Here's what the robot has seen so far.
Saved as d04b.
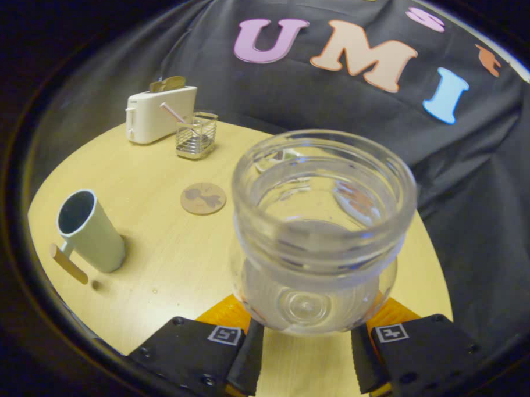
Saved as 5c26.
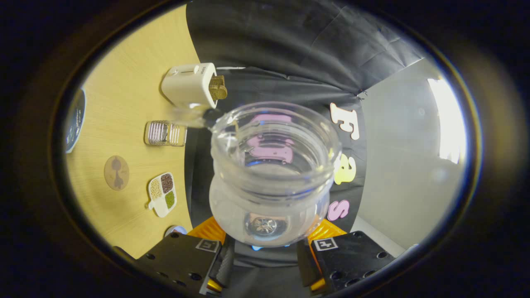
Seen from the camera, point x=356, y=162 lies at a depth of 95.7 centimeters.
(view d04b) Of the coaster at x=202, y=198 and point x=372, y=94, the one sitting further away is point x=372, y=94.
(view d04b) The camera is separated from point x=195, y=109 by 78.4 centimeters.
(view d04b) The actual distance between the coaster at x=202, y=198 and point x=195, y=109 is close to 71.2 centimeters.
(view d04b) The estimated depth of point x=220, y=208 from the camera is 31.9 centimeters.
